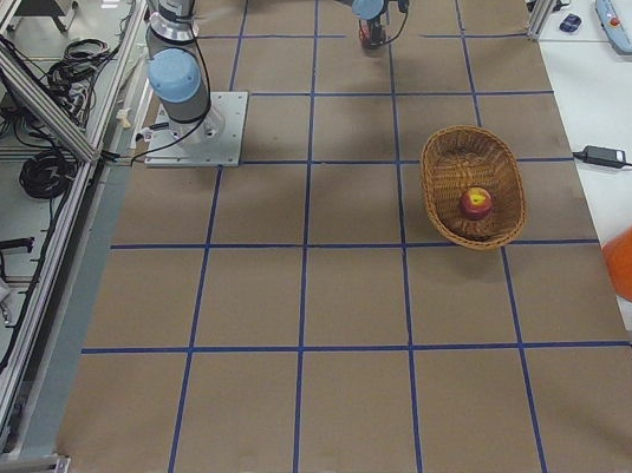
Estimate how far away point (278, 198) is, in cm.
112.7
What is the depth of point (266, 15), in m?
1.469
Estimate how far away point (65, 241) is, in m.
1.806
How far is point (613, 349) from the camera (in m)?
0.935
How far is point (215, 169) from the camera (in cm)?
117.3
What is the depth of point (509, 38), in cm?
140.3
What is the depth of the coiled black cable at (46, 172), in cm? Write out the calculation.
Edges: (31, 192), (62, 152)
Real size ~ 20.8 cm
Size in pixels = sqrt((62 - 31)**2 + (192 - 152)**2) = 51 px
Focal length ~ 440 px
Distance from the camera = focal length * real size / size in pixels = 440 * 20.8 / 51 = 179.5 cm
